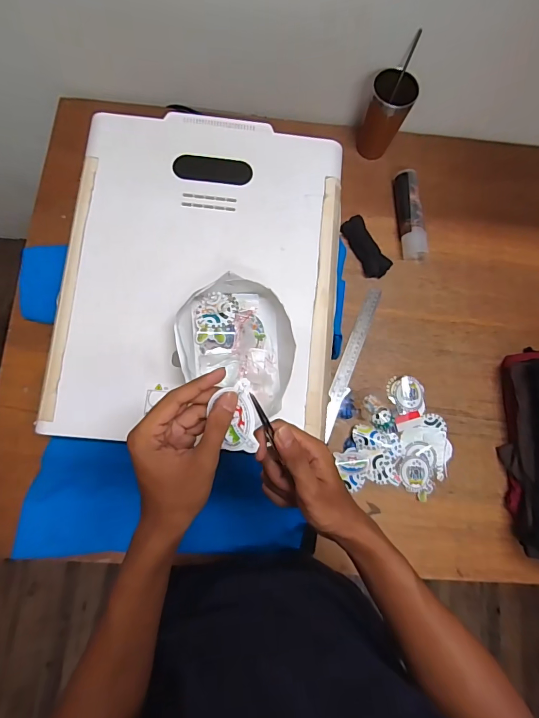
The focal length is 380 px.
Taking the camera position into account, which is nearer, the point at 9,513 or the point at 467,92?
the point at 9,513

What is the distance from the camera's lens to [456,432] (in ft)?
2.336

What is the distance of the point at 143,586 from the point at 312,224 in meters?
0.509

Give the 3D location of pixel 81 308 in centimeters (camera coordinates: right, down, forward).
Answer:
(-26.7, -7.2, 54.6)

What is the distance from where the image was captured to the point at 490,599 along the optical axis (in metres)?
1.403

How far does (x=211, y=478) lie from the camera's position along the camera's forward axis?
328 mm

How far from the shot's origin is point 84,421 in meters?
0.527

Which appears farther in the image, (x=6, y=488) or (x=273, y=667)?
(x=6, y=488)

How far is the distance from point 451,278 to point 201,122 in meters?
0.545

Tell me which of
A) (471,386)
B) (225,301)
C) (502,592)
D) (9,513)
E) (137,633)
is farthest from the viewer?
(502,592)

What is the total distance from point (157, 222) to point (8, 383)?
1.308 ft

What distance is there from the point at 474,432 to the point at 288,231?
0.500 meters

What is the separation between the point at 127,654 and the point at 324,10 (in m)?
1.008

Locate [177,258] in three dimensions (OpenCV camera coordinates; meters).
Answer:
(-0.136, -0.148, 0.566)

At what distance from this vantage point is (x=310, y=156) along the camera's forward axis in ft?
1.997

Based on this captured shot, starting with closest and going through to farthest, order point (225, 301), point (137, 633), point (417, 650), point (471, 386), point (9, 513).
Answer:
point (137, 633) → point (417, 650) → point (225, 301) → point (9, 513) → point (471, 386)

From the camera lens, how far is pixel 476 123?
2.688 feet

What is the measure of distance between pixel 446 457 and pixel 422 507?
0.101 meters

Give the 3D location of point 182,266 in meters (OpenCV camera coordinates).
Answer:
(-0.128, -0.137, 0.565)

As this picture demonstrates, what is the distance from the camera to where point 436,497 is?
69.9cm

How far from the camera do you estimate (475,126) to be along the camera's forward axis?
2.702 ft

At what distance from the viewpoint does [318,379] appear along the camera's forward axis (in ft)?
1.827

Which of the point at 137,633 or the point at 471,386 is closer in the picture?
the point at 137,633
